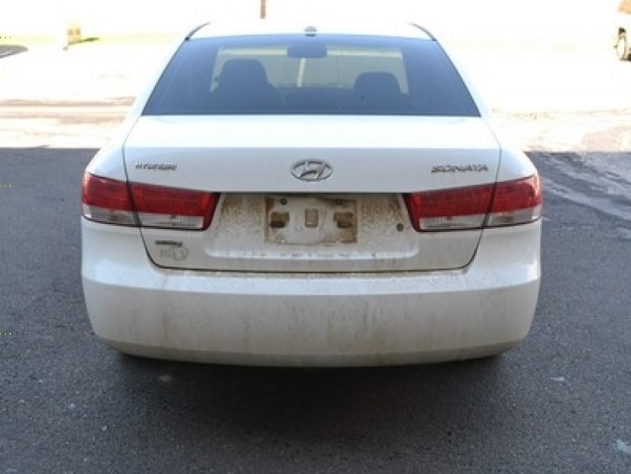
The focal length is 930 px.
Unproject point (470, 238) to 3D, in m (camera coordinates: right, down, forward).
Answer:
(0.59, 0.01, 3.53)

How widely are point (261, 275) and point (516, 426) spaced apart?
1.35 metres

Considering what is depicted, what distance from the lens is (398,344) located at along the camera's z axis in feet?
11.4

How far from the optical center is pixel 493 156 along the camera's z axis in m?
3.59

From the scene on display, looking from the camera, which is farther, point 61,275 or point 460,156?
point 61,275

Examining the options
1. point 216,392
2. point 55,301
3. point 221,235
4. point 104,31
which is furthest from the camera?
point 104,31

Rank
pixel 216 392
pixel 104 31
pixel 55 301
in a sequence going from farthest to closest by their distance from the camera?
pixel 104 31
pixel 55 301
pixel 216 392

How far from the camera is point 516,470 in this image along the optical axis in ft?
11.8

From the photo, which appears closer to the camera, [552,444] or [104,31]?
[552,444]

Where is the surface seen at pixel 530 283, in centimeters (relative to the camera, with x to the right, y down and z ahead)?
(84, 18, 365)

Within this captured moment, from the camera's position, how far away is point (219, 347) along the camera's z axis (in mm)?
3473

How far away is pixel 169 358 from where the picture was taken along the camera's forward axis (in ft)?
11.8

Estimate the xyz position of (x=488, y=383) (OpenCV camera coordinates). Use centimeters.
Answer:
(82, 69, 443)

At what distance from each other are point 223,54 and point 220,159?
51.9 inches

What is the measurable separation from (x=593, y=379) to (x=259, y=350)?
1860 mm

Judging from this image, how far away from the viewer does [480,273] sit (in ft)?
11.7

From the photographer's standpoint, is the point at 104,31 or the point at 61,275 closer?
the point at 61,275

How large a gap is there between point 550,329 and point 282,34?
2.16m

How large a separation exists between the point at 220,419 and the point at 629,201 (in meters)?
5.57

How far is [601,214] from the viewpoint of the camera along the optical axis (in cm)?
792

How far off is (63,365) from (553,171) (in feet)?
22.0

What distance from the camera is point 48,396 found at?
422cm

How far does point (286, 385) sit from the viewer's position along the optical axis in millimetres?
4381
